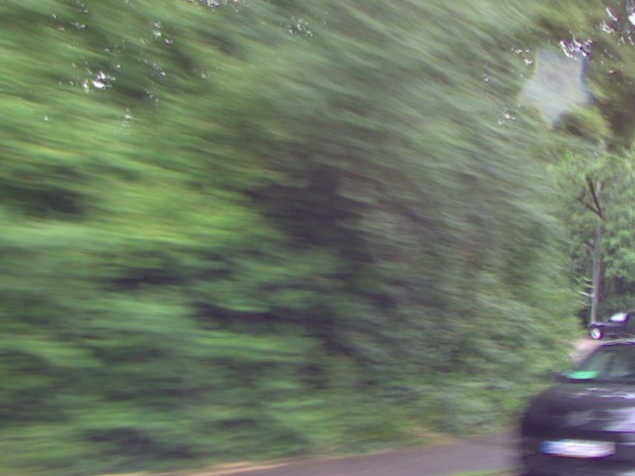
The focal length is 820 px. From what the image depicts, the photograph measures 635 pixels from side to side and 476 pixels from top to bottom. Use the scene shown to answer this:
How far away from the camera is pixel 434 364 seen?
11.5 meters

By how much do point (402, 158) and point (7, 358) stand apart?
13.2ft

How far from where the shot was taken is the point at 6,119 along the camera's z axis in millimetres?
7379

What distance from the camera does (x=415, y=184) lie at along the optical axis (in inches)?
325

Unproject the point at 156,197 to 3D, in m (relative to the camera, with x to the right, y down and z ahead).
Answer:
(-1.57, -0.38, 7.84)

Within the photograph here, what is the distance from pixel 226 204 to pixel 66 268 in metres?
2.00

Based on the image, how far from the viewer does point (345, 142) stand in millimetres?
7895

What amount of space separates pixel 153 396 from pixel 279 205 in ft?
8.42

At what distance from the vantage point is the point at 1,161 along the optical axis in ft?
23.0

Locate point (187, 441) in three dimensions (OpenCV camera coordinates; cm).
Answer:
(-131, 196, 800)

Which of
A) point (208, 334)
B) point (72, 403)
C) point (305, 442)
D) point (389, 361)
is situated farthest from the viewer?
point (389, 361)

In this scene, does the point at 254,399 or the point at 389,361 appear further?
the point at 389,361

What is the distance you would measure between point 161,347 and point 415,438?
387cm

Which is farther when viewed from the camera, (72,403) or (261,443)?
(261,443)

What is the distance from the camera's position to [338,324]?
389 inches

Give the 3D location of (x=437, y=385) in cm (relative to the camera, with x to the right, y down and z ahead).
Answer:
(169, 203, 1178)

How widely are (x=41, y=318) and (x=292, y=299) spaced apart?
8.56 feet

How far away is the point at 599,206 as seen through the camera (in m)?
47.1

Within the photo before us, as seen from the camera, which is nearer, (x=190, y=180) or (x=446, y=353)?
(x=190, y=180)

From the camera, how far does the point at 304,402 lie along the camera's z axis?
9.09 m

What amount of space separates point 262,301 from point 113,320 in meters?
1.92

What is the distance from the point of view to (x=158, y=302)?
23.5ft

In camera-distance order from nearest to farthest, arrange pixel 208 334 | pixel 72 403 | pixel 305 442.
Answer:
1. pixel 72 403
2. pixel 208 334
3. pixel 305 442
